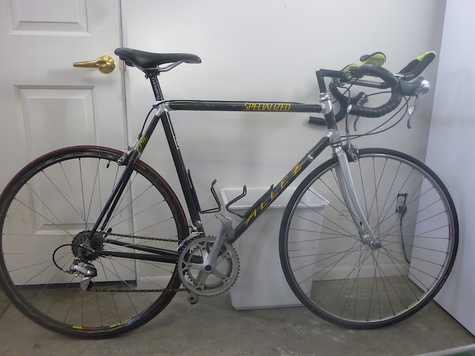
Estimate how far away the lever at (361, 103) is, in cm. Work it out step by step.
Edges: (367, 95), (353, 129)
Actual span ≈ 14.9 cm
Apparent span = √((367 - 353)² + (129 - 95)²) = 37 px
Focal length ≈ 340 px
Distance from the camera = focal length × actual span / apparent span = 340 × 14.9 / 37 = 136.9 cm
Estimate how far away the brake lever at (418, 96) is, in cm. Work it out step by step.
Edges: (422, 77), (410, 128)
Actual span ≈ 15.7 cm
Apparent span = √((422 - 410)² + (128 - 77)²) = 52 px
Distance from the camera = focal length × actual span / apparent span = 340 × 15.7 / 52 = 102.7 cm
